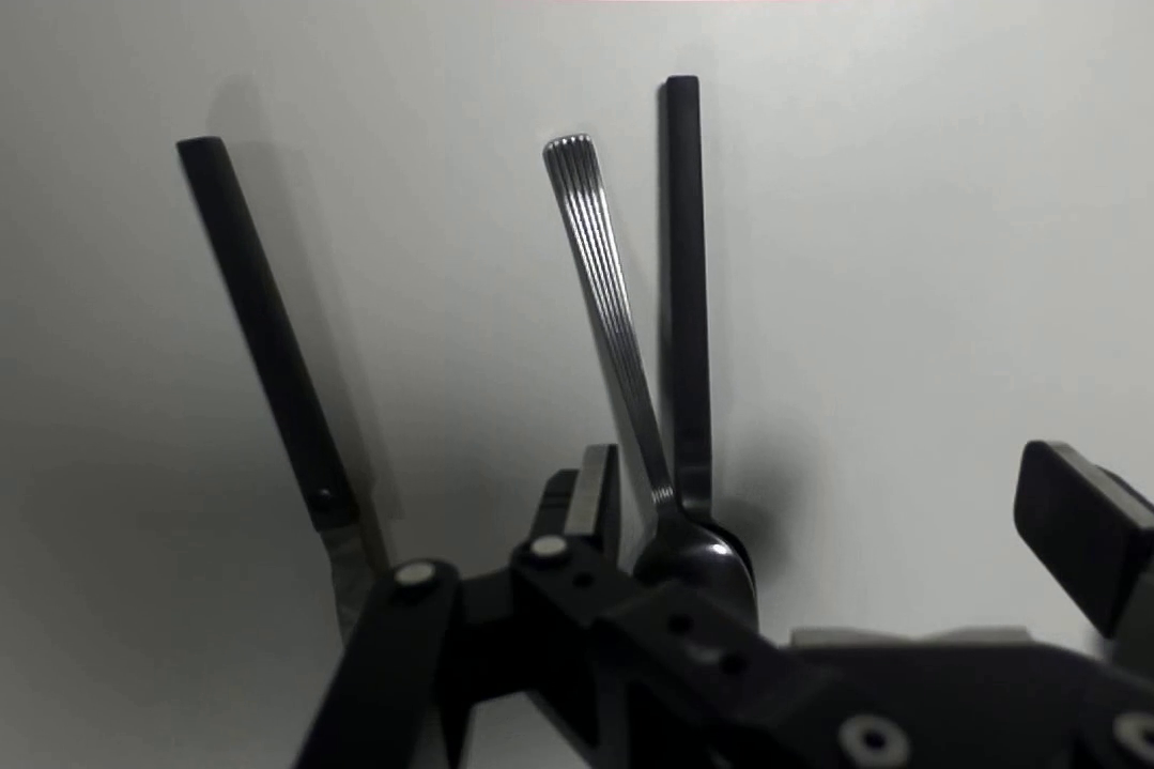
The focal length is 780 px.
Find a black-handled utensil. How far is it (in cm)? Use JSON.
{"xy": [690, 293], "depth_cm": 23.1}
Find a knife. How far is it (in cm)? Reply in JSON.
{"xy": [275, 352], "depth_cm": 21.8}
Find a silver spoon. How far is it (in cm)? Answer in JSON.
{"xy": [612, 310], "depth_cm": 23.5}
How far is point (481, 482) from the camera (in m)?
0.24
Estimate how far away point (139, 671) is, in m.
0.25
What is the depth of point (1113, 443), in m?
0.27
